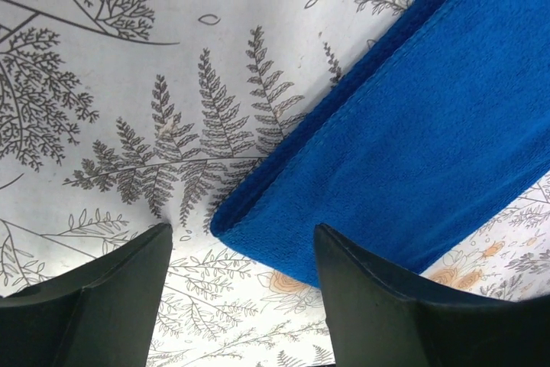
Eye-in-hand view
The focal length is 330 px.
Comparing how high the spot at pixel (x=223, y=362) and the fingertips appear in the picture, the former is lower.
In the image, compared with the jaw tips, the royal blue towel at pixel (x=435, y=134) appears higher.
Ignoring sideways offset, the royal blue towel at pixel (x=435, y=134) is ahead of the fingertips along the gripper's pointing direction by 3.9 centimetres.
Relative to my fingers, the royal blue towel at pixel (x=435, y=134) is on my right.
